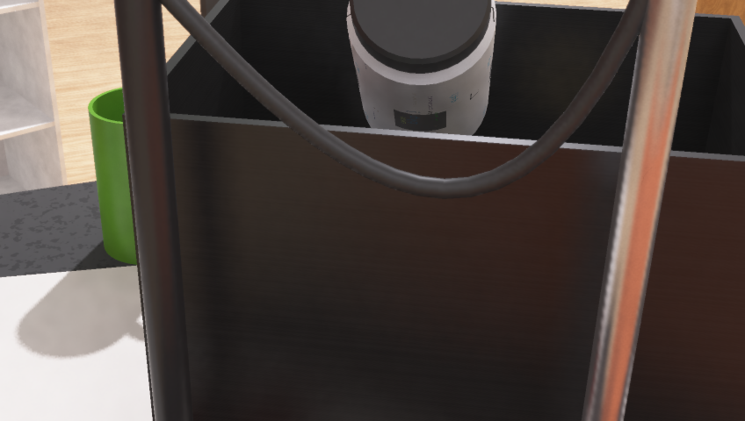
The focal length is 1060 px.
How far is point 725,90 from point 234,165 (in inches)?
11.81

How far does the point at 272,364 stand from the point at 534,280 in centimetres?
13.8

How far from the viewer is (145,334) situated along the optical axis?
52.7cm

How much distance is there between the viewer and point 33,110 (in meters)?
1.944

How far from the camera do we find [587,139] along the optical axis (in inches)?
25.80

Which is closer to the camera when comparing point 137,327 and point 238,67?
point 238,67

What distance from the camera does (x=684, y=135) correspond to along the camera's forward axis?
64.6cm

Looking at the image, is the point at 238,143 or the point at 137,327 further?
the point at 137,327

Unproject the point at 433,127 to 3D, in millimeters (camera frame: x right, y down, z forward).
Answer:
(33, -45, 574)

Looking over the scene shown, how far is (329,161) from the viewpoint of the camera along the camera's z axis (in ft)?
1.532

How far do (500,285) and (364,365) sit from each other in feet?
0.268

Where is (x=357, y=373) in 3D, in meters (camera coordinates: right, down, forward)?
(-0.008, 0.080, 0.521)

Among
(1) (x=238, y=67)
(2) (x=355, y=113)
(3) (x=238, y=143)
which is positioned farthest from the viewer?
(2) (x=355, y=113)

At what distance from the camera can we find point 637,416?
0.511 m

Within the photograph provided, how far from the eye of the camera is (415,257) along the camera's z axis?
1.590 feet

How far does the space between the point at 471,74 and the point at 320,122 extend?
16.8 centimetres

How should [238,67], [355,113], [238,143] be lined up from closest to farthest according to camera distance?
[238,67]
[238,143]
[355,113]

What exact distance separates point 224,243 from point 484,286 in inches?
4.83

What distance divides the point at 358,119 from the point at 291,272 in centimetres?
19.5

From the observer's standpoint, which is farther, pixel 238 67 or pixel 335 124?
pixel 335 124

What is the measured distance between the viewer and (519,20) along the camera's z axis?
24.61 inches

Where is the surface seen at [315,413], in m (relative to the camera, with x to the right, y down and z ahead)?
(-0.029, 0.103, 0.536)

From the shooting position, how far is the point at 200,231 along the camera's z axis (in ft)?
1.619
